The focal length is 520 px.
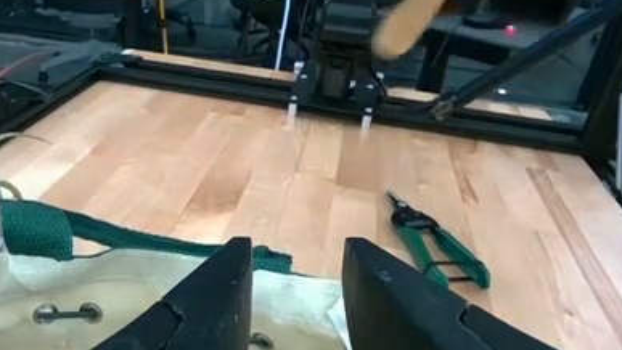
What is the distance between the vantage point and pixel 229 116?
736 millimetres

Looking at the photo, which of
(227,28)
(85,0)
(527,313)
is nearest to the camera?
(527,313)

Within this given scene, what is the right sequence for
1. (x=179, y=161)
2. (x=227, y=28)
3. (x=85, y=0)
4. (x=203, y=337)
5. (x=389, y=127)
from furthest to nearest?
(x=227, y=28), (x=85, y=0), (x=389, y=127), (x=179, y=161), (x=203, y=337)

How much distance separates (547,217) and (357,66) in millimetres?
314

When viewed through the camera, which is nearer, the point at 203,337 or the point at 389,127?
the point at 203,337

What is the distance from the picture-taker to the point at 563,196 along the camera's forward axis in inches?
26.01

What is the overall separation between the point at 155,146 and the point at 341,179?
0.228 meters

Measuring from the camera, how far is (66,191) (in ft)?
1.645

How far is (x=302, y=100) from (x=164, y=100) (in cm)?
20.4

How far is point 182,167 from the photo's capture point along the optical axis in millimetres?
582

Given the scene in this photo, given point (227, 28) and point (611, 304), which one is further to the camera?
point (227, 28)

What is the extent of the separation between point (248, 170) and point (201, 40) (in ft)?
9.562

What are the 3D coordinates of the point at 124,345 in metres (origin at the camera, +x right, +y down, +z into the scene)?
(-0.022, 0.020, 0.060)

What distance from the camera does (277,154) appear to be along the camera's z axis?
0.647 meters

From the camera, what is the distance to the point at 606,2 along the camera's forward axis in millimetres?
708

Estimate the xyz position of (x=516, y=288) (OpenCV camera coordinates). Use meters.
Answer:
(0.178, 0.099, 0.482)

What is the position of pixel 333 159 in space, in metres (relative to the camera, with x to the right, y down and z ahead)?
(0.026, -0.019, 0.660)

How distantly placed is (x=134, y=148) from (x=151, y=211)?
14.1 centimetres

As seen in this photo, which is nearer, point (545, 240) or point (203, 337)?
point (203, 337)

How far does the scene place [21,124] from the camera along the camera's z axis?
1.979 feet

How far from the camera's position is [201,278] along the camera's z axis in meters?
0.081

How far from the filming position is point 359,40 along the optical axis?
2.306 ft

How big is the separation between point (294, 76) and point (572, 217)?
1.521 feet
